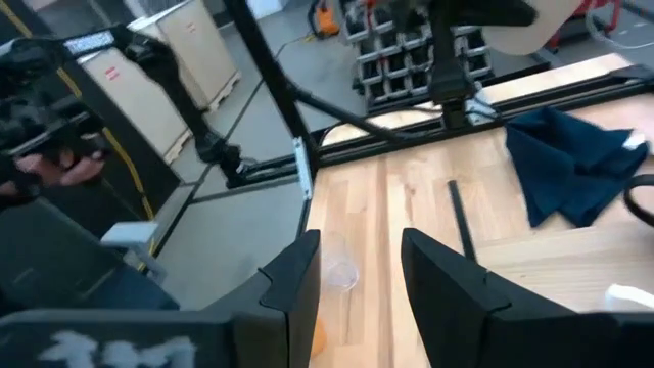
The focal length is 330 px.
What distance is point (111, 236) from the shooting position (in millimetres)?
1258

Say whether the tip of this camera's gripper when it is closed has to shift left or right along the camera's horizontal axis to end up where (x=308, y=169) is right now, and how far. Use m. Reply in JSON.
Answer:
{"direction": "left", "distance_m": 0.059}

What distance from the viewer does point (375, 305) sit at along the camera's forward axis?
535 mm

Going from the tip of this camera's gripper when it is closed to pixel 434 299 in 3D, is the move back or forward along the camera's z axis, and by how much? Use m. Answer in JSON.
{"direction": "back", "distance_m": 0.030}

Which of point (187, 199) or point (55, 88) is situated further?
point (187, 199)

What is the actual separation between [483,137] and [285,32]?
5025 millimetres

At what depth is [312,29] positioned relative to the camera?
4.603 m

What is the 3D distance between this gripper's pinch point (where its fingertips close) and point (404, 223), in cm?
54.8

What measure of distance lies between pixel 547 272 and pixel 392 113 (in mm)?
599

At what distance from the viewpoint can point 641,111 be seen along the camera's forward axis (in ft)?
2.019

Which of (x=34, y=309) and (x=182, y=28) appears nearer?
(x=34, y=309)

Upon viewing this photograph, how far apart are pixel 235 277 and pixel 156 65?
1415 mm

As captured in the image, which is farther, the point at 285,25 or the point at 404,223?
the point at 285,25

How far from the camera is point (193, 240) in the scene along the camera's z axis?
7.529 ft

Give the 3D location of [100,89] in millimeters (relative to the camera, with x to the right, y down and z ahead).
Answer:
(-1629, -693, 2341)

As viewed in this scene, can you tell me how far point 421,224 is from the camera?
62.0 cm

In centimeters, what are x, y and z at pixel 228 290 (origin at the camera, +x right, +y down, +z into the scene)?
(-55.2, 58.1, 182.5)

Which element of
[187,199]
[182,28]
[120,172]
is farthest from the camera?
[182,28]

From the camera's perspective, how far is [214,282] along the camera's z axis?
1.913 metres

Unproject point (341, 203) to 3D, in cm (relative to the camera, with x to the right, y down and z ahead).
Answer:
(3.1, 4.0, 74.3)

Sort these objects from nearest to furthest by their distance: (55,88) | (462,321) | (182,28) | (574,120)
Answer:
(462,321)
(574,120)
(55,88)
(182,28)

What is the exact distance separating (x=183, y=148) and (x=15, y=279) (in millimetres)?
2523

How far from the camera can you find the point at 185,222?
8.247 ft

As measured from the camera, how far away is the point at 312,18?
456.0 centimetres

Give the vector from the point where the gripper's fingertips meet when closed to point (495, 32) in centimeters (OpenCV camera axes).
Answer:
(14.1, -15.8, 18.7)

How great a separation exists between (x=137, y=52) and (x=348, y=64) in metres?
3.034

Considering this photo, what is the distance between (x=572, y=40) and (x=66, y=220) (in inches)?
127.05
